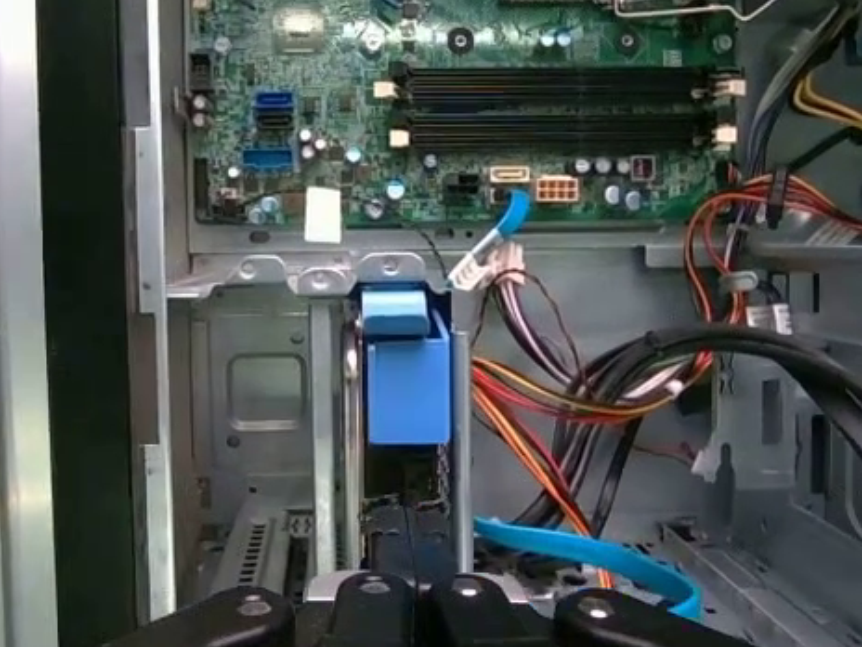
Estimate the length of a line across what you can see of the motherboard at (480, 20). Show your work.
True size ≈ 24.2 cm
Opposite edges: (190, 20), (734, 20)
Size in pixels = 734 - 190 = 544 px
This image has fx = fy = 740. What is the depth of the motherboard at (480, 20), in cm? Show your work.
Depth = focal length · true size / size in pixels = 740 · 24.2 / 544 = 32.9 cm
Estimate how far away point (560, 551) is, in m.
0.238
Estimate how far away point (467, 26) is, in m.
0.324
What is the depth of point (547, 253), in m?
0.339
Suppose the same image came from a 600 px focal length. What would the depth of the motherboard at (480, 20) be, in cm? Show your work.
Depth = focal length · true size / size in pixels = 600 · 24.2 / 544 = 26.7 cm
